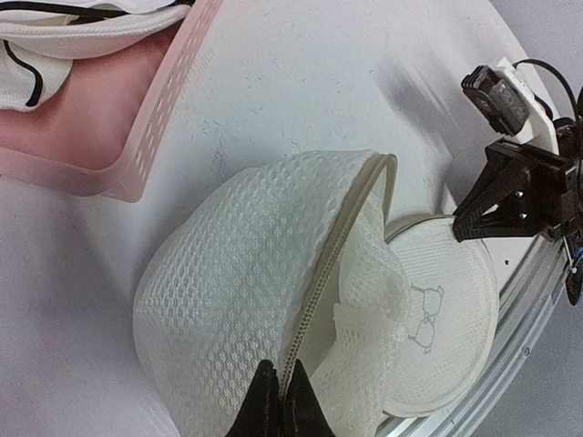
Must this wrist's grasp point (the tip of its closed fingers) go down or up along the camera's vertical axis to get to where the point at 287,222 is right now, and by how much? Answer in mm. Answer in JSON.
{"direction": "up", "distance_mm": 50}

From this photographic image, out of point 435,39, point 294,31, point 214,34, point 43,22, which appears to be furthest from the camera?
point 435,39

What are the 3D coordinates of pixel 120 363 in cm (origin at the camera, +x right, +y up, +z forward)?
(-9.9, -9.1, 15.6)

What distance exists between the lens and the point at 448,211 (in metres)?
0.250

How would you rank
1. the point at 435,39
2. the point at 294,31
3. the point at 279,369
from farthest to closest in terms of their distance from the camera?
the point at 435,39 → the point at 294,31 → the point at 279,369

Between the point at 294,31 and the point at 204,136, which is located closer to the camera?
the point at 204,136

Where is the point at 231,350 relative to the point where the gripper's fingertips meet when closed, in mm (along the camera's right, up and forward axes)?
(-17, 5, 7)

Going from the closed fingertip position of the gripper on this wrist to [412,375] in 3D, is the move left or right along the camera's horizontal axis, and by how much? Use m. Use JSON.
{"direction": "right", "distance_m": 0.098}

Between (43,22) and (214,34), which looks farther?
(214,34)

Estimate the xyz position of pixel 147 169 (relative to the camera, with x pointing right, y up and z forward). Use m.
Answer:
(-0.079, 0.025, 0.166)

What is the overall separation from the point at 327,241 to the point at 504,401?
0.320m

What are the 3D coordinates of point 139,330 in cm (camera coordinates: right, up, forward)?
(-7.7, -6.2, 14.6)

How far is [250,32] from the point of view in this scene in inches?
8.78

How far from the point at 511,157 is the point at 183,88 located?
0.845 ft

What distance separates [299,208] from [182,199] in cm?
10.8

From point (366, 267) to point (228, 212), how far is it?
0.081 metres

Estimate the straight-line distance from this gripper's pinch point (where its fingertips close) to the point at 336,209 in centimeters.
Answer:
5.6

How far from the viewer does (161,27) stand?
158 mm

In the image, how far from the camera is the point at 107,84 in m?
0.181

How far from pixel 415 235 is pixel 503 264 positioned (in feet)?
0.463

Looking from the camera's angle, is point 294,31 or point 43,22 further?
point 294,31

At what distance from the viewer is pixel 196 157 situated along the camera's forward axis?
19.4 cm

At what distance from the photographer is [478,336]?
0.224 meters

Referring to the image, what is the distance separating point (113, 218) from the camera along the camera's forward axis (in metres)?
0.171

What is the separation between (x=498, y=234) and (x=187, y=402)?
0.820ft

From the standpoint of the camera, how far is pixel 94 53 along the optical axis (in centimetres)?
14.8

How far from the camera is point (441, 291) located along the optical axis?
22.3 centimetres
